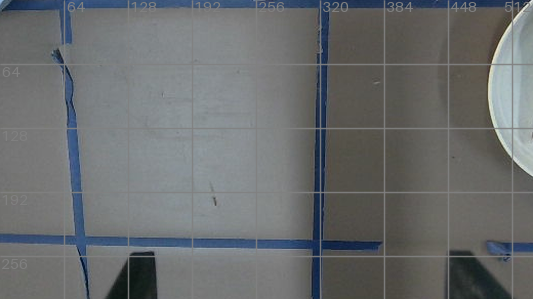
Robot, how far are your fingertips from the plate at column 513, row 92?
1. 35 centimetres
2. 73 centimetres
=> 1
